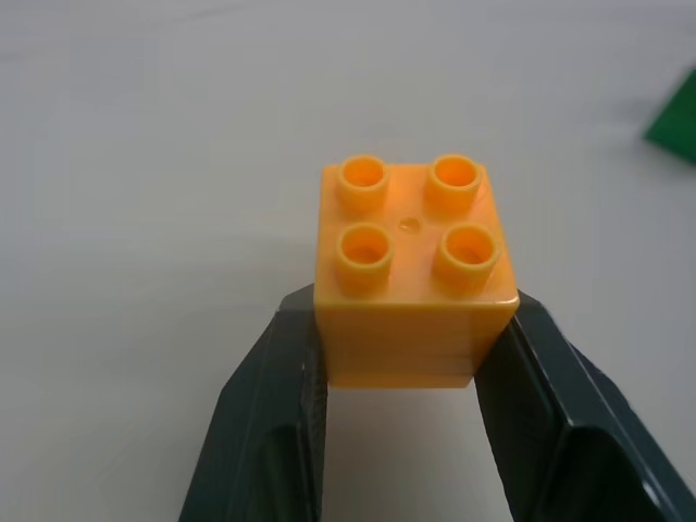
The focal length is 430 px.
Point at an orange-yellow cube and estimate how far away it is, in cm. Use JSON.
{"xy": [417, 296], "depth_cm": 7.0}
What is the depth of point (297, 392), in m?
0.06
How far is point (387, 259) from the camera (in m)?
0.07
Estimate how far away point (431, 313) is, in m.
0.07
